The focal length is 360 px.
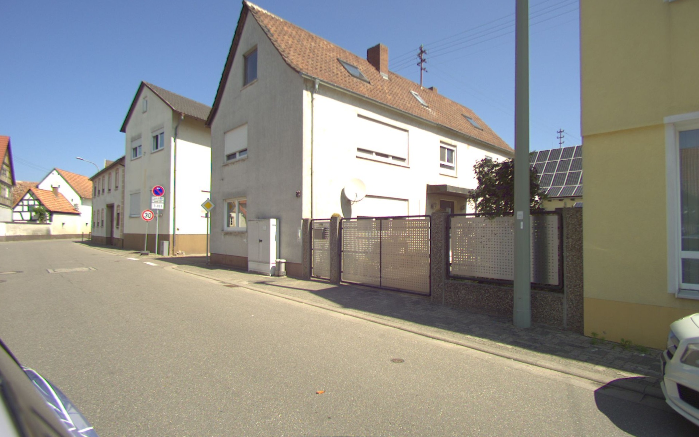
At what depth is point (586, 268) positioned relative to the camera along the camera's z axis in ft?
17.5

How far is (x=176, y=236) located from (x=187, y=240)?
704 mm

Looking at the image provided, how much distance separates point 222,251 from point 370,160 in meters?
6.93

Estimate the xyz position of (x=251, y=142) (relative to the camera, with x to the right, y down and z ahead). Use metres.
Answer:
(-3.34, -2.63, 13.11)

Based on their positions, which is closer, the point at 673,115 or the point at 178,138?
the point at 673,115

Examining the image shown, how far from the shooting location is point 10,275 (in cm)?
1147

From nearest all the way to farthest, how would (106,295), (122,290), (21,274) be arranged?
(106,295) < (122,290) < (21,274)

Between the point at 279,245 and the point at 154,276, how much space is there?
408cm

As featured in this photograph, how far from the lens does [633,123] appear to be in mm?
4871

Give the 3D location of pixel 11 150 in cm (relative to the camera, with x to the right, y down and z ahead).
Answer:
(-3701, -723, 4044)

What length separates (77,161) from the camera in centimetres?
3566

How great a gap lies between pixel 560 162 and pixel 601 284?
31.1 meters

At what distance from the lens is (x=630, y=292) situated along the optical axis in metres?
4.87

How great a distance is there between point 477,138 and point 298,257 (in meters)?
12.2

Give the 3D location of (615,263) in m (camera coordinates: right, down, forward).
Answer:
(3.75, 0.62, 5.02)

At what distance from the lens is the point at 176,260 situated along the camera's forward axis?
1880cm

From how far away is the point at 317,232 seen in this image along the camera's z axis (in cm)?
1009

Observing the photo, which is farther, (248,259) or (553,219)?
(248,259)

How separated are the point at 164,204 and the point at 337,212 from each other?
1318 cm

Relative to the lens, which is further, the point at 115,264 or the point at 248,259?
the point at 115,264

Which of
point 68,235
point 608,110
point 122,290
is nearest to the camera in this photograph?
point 608,110

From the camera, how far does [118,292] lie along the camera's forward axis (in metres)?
8.54

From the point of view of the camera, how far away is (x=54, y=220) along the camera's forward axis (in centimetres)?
4471
